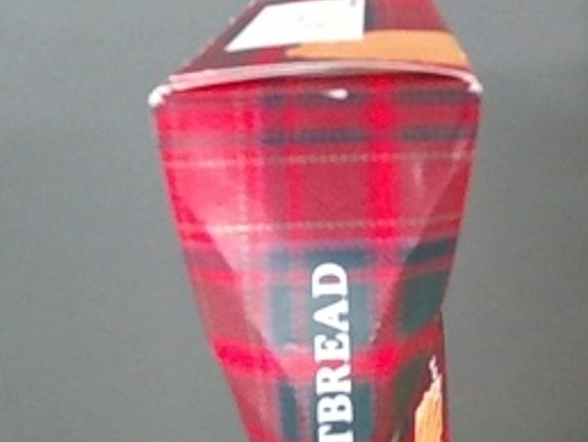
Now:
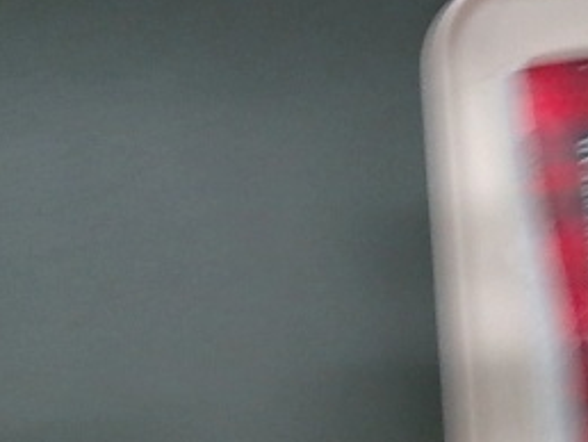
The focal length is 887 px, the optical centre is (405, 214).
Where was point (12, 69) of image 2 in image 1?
out of view
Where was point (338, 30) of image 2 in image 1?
out of view
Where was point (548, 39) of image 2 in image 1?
out of view
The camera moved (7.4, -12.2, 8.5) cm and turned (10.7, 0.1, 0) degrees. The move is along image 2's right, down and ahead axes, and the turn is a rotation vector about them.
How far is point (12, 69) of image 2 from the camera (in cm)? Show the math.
Match in image 1: out of view, so can't triangulate
Depth by eye ≈ 36.5 cm
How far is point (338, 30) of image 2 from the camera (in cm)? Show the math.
Match in image 1: out of view, so can't triangulate
Depth by eye ≈ 36.7 cm
